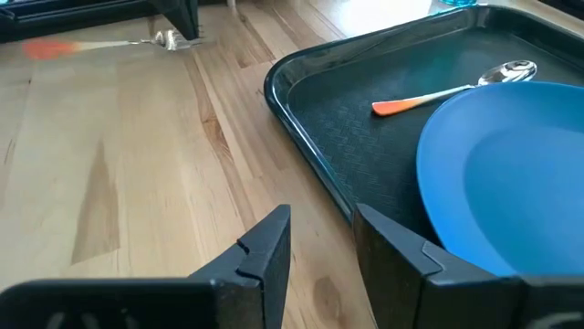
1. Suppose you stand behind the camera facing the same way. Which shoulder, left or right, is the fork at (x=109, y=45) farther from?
right
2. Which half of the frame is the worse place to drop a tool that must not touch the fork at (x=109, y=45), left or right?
left
